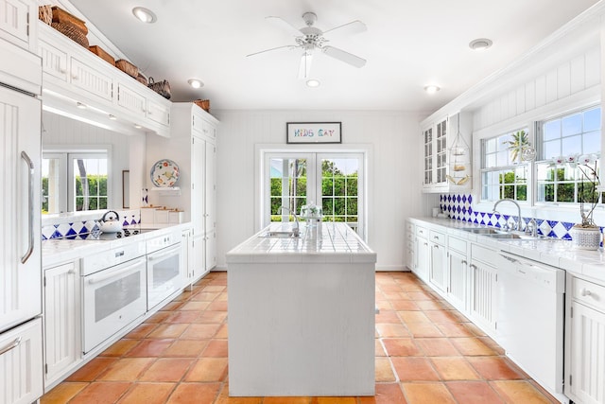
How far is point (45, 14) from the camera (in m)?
2.227
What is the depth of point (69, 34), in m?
2.467
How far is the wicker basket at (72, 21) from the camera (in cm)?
238.8
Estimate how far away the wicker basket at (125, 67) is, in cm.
322.5
